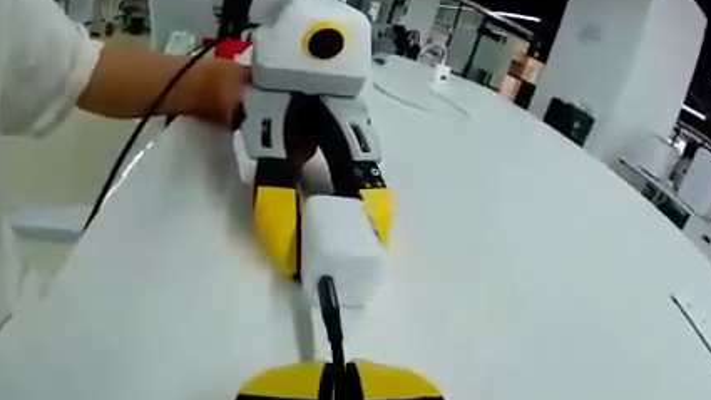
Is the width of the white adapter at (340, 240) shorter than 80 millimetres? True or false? true
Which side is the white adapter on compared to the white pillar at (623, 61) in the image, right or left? left
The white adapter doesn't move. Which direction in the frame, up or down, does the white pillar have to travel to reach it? down
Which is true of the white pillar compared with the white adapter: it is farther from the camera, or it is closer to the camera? farther
